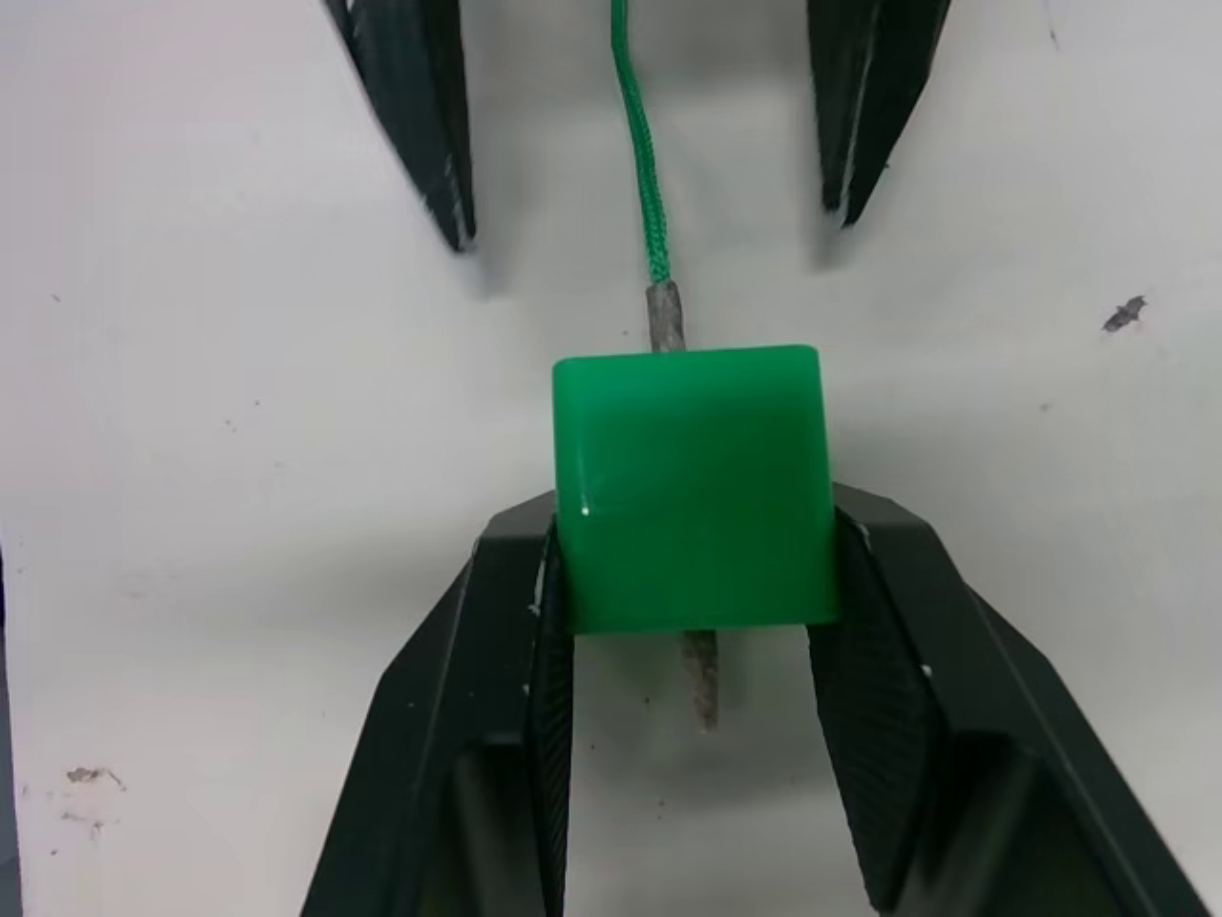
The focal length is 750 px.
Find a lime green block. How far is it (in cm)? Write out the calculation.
Location: (694, 476)
Edges: (686, 354), (701, 626)
Size in pixels = √((701 - 686)² + (626 - 354)²) = 272 px
True size ≈ 2.9 cm
Distance from the camera = focal length · true size / size in pixels = 750 · 2.9 / 272 = 8.0 cm
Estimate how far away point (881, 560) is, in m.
0.07
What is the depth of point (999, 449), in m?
0.10
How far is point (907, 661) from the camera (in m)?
0.06
